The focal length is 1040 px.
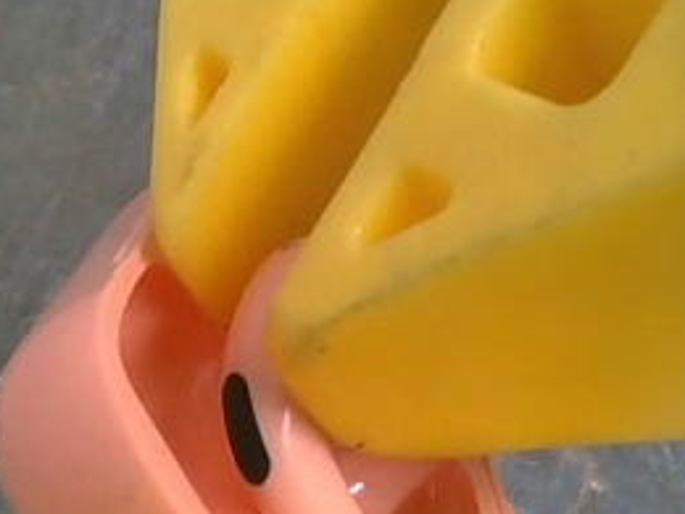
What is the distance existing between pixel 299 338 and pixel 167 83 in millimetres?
27

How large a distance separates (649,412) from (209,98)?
1.58 inches

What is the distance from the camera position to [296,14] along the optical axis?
7.5 centimetres

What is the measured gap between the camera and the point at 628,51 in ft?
0.204

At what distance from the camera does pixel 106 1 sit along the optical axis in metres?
0.709

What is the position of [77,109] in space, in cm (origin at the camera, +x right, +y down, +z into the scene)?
(-15.2, -8.5, 60.2)

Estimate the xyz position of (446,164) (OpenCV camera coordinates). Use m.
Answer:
(0.006, -0.005, 0.061)

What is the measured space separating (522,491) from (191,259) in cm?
38.1

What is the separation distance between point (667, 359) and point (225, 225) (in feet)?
0.108

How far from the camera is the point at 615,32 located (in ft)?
0.205

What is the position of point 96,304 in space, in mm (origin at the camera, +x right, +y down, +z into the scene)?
(-16, 3, 67)

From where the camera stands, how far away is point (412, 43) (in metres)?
0.080

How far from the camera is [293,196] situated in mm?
79

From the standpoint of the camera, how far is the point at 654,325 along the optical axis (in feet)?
0.199

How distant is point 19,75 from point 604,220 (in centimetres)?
61.1

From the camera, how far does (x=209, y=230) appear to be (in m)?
0.076

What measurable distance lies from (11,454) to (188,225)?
20mm

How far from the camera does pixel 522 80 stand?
0.065 meters
